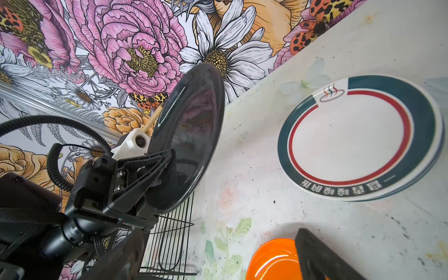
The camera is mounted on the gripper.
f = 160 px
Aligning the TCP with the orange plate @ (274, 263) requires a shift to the right.
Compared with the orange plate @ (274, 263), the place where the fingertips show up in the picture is higher.
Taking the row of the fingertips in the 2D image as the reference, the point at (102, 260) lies below it.
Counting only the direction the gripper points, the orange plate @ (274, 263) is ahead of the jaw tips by 8.0 centimetres.
